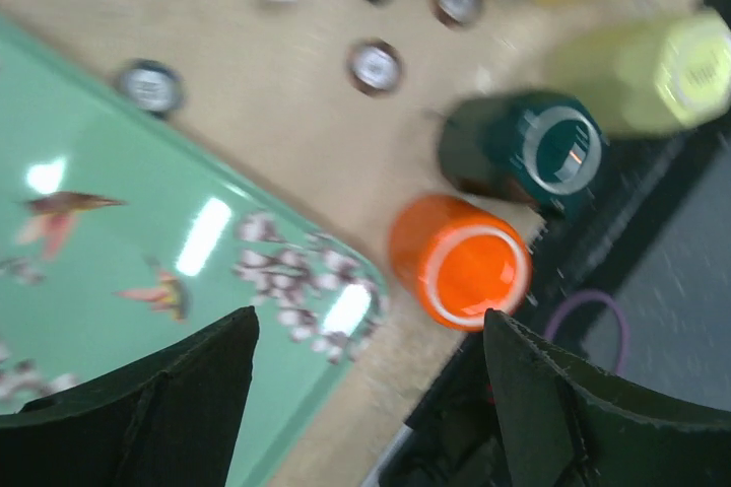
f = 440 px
The green tray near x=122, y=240 sits on which side of the fingers, left or right? Answer in a sentence. To reach the green tray, the hand has to go left.
What's the spacing between the jaw tips and the orange mug? Reply in plain English. Straight-line range from the fingertips to the orange mug: 14.8 cm.
camera to the green tray distance pls
Answer in a sentence. In camera coordinates, the green tray has a depth of 31.1 cm.
